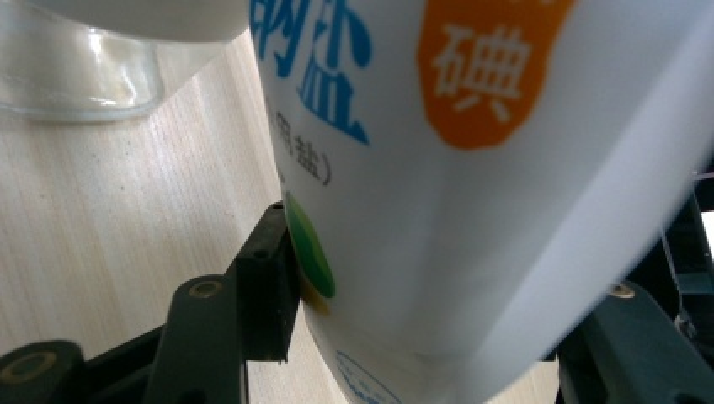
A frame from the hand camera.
How far into the scene is the jar at column 76, row 68, counting from the camera?

13.7 centimeters

Need to know the nearer one: the bag at column 472, row 169 or point column 273, row 246.

the bag at column 472, row 169

What is the direct line distance between point column 115, row 244 and point column 37, row 140?

4.4 centimeters

What is the distance between the bag at column 472, row 169 and the jar at column 76, row 68, measured point to point?

15.9 centimeters

Would you say point column 431, row 83 or point column 214, row 265 is farther from the camera?

point column 214, row 265

what is distance of point column 37, row 140 to the camera

12.6 centimeters

